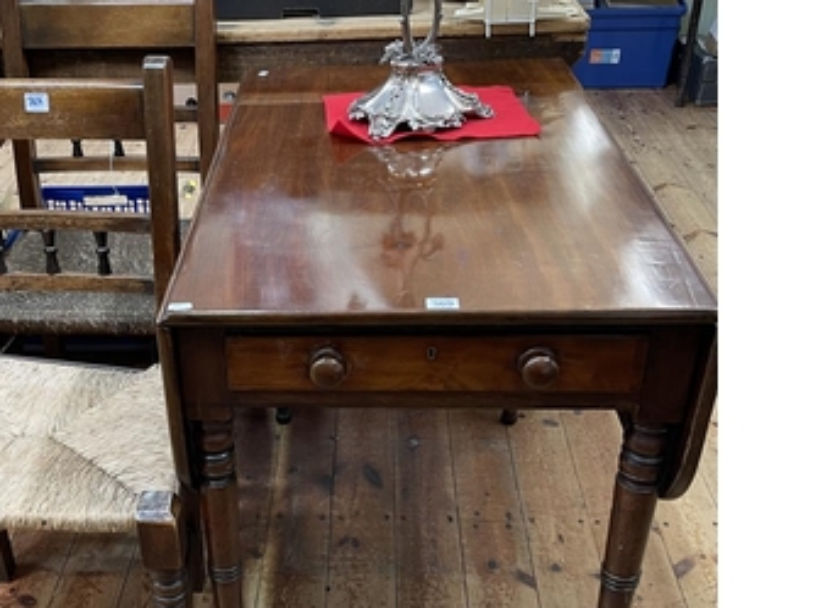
### Out of point (401, 584) and the rush seated chair at (18, 404), which is closer in?
the rush seated chair at (18, 404)

### How far back from the lens is the red fabric mat?
roughly 6.6 ft

### Say which is nearer to the lens: point (618, 181) or point (347, 528).
point (618, 181)

### What's the camera's distance to point (93, 18)?
roughly 7.6 ft

### how far the rush seated chair at (18, 404) from point (618, 181)
roughly 3.0 ft

### Length of the straight line joining the red fabric mat at (469, 130) and point (347, 528)?
roughly 2.6 ft

